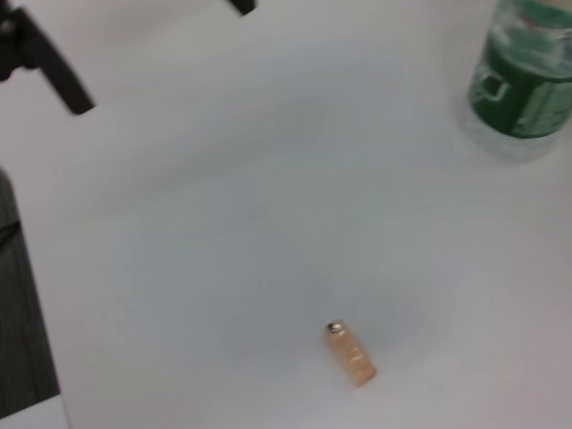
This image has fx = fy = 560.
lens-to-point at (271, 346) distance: 304 millimeters
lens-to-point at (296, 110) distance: 373 millimeters
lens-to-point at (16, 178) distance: 364 millimeters
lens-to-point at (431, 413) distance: 284 millimeters
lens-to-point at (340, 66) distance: 388 millimeters
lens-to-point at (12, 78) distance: 403 millimeters
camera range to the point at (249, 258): 328 millimeters
